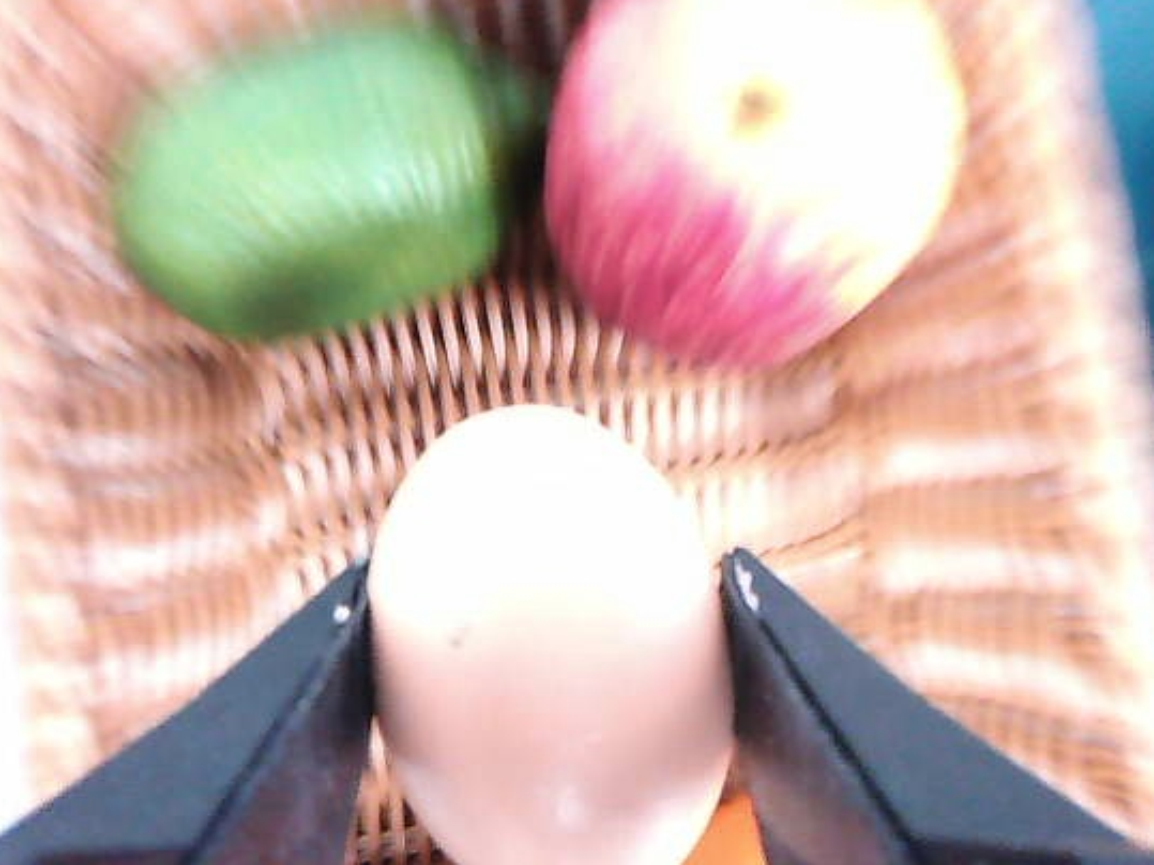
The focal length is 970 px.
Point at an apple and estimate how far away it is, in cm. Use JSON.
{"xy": [758, 112], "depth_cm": 15.7}
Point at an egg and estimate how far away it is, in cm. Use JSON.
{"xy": [555, 686], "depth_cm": 10.2}
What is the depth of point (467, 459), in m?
0.11
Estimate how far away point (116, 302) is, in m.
0.19
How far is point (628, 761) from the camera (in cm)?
10.3
